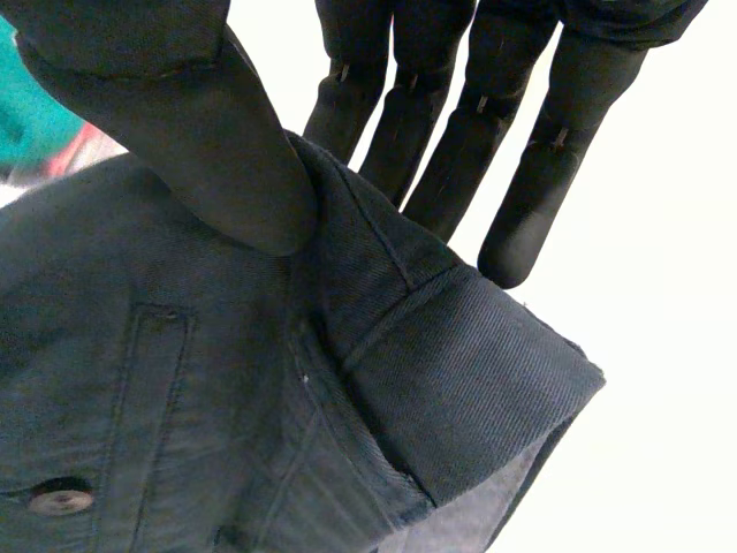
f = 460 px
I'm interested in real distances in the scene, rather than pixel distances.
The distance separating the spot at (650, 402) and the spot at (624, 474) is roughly 92 mm.
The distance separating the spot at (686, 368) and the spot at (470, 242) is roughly 284 mm.
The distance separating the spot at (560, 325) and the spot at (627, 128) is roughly 243 mm.
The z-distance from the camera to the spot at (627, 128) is 521 mm.
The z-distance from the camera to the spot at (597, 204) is 538 mm.
